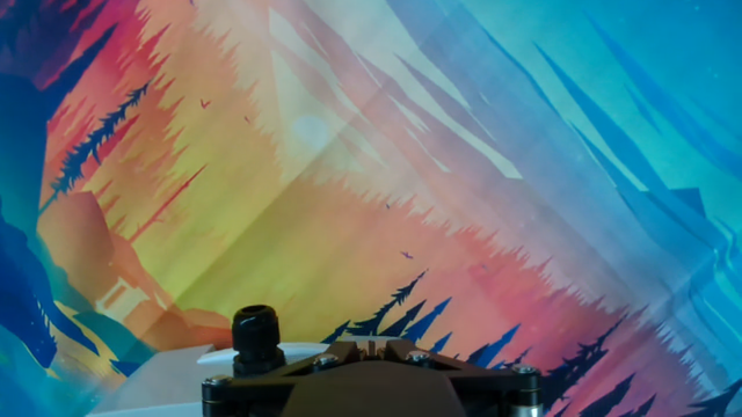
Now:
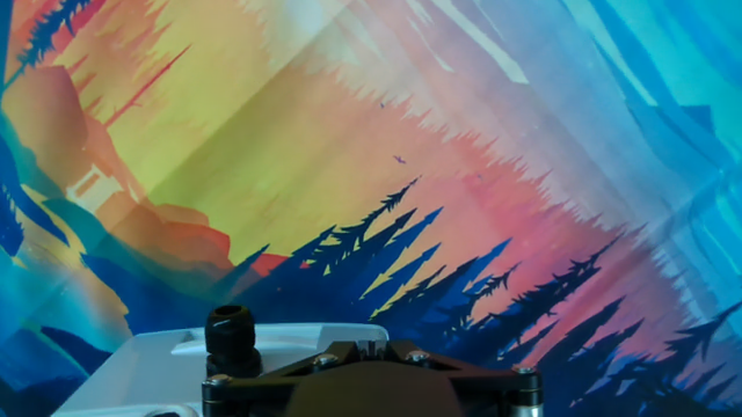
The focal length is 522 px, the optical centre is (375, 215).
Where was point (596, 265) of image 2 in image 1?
[603, 348]
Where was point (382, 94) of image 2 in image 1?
[386, 196]
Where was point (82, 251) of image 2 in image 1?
[113, 359]
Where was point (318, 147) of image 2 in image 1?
[329, 249]
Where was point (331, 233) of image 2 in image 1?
[345, 328]
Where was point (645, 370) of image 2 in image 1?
out of view
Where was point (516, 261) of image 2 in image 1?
[526, 346]
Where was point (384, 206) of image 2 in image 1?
[395, 300]
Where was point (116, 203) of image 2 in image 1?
[143, 311]
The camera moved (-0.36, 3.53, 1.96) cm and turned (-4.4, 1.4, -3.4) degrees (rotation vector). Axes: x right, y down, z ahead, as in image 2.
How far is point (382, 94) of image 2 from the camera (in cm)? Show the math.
Match in image 1: (386, 196)
Lens distortion: small
Without the rotation = (386, 196) rotated by (4.4, -1.4, 3.4) degrees = (376, 156)
Shift in y = 156 - 94 = 62 px
Pixels from centre = 156 - 215 = -59 px
Depth = (focal length * move down - pixels from centre * move ahead) / shift = (522 * 3.53 - (-59) * 1.96) / 62 = (1842.66 - (-115.64)) / 62 = 1958.3 / 62 = 31.6 cm
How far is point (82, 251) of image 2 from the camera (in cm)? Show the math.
Match in image 1: (113, 359)
Lens distortion: small
Without the rotation = (113, 359) rotated by (4.4, -1.4, 3.4) degrees = (95, 302)
Shift in y = 302 - 251 = 51 px
Pixels from centre = 302 - 215 = 87 px
Depth = (focal length * move down - pixels from centre * move ahead) / shift = (522 * 3.53 - 87 * 1.96) / 51 = (1842.66 - 170.52) / 51 = 1672.14 / 51 = 32.8 cm
